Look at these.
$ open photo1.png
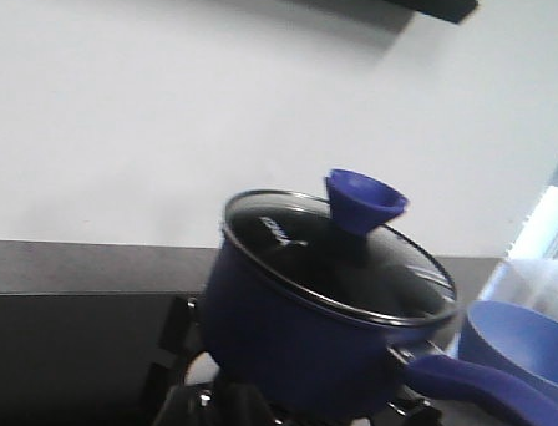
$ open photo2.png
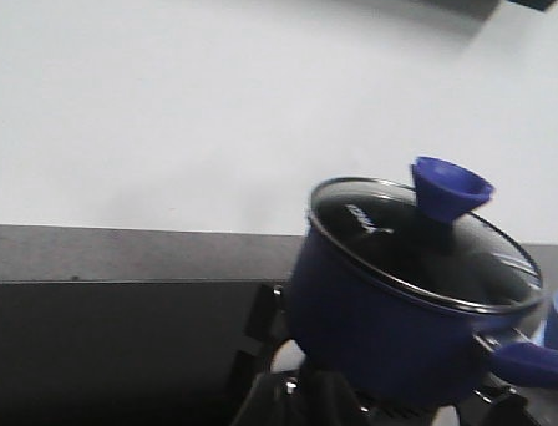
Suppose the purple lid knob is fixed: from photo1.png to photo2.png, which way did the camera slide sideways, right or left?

Left.

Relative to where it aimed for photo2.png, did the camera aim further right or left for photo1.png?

Right.

